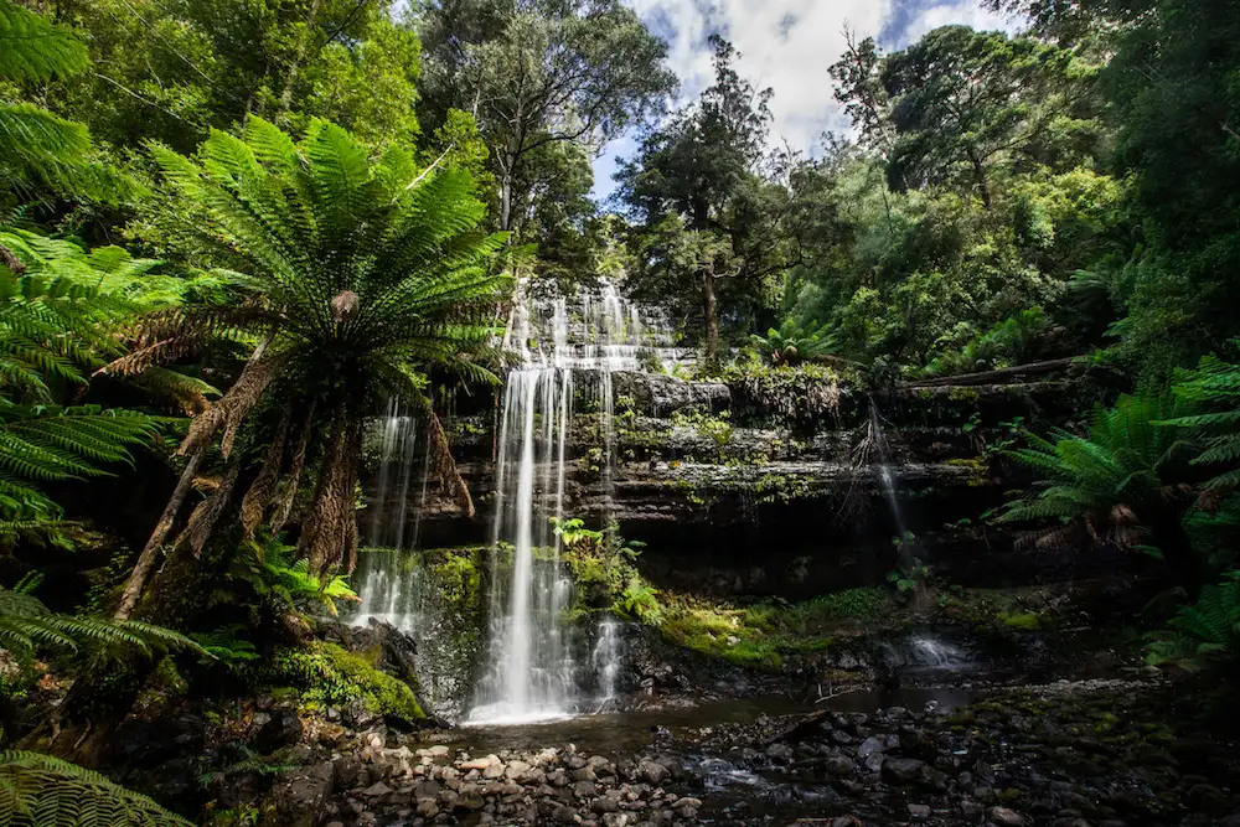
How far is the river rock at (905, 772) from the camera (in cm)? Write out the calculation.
Endpoints: (881, 770), (929, 774)
Real span ≈ 29.1 cm
Span in pixels = √((929 − 881)² + (774 − 770)²) = 48 px
Focal length ≈ 520 px
Depth = focal length × real span / span in pixels = 520 × 29.1 / 48 = 315.2 cm
